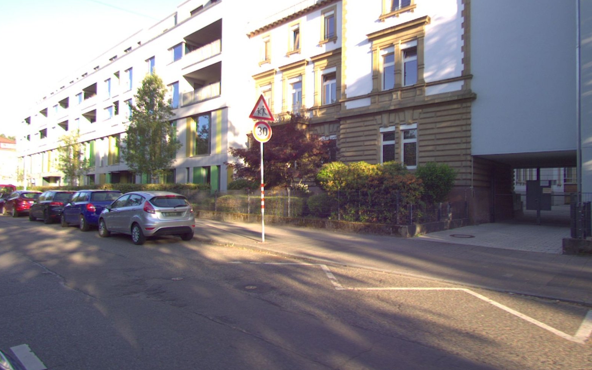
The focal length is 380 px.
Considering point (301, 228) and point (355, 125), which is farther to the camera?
point (355, 125)

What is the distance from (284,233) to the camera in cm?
1284

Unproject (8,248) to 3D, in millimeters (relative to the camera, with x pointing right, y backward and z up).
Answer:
(-7022, -9576, -1508)

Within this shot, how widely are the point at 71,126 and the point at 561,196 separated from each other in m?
50.5

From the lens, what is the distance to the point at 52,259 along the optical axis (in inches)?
323

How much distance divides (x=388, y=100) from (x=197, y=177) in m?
15.4

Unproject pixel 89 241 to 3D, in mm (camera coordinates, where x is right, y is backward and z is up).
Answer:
(-6017, -11343, -1603)

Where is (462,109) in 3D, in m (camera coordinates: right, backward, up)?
(6.99, -15.59, 3.09)

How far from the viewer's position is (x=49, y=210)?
16.8 metres

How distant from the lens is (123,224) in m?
11.2

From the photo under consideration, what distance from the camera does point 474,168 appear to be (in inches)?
618

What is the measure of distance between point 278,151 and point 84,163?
33.2 meters

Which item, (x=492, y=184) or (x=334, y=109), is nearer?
(x=492, y=184)

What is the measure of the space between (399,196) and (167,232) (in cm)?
694

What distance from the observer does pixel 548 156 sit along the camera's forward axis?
1555 cm

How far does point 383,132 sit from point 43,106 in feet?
185

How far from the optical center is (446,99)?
15815mm

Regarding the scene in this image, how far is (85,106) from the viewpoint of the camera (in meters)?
44.3

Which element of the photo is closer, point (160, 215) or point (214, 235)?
point (160, 215)

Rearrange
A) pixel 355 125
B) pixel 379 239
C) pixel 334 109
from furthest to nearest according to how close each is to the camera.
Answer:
pixel 334 109 → pixel 355 125 → pixel 379 239

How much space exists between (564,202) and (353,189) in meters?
9.05

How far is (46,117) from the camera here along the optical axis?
59.5m

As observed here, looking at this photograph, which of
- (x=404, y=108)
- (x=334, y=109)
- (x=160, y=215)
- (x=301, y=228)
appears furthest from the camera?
(x=334, y=109)
